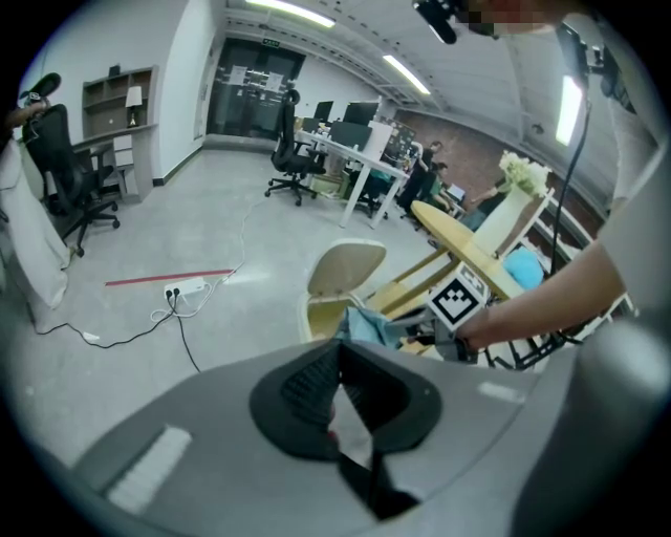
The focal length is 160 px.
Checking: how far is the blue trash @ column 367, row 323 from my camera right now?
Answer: About 34 cm
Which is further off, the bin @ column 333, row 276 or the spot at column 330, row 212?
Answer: The spot at column 330, row 212
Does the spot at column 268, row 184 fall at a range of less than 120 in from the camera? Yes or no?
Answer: Yes
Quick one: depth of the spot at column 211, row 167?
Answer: About 182 cm
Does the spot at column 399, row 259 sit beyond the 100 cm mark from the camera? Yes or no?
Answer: Yes
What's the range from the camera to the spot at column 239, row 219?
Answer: About 120 cm
